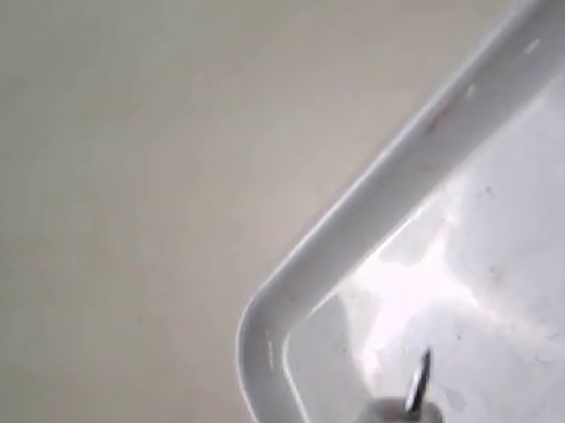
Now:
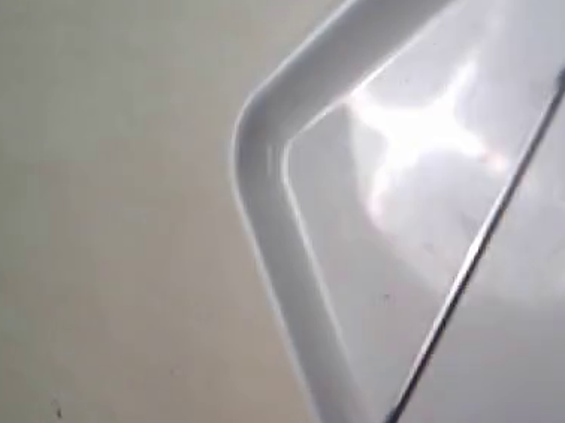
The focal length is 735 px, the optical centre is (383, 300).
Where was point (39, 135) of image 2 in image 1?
[50, 351]
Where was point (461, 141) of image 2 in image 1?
[442, 320]
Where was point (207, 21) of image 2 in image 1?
[204, 238]
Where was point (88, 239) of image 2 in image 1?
out of view
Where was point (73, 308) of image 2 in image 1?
out of view
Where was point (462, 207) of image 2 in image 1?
[451, 378]
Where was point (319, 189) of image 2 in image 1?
[318, 374]
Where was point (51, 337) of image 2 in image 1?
out of view
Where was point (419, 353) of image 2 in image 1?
out of view
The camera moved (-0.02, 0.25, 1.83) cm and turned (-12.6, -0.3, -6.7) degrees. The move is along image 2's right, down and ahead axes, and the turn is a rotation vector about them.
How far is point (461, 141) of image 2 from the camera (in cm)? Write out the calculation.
In image 1: (442, 320)
Lens distortion: small
Corrected for the turn = (442, 320) rotated by (12.6, 0.3, 6.7) degrees = (454, 164)
Shift in y = 164 - 141 = 23 px
Pixels from centre = 164 - 300 = -136 px
Depth = (focal length * move down - pixels from centre * move ahead) / shift = (735 * 0.25 - (-136) * 1.83) / 23 = (183.75 - (-248.88)) / 23 = 432.63 / 23 = 18.8 cm
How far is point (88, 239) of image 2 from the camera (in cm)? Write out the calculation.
In image 1: out of view, so can't triangulate
Estimated depth: about 36.0 cm
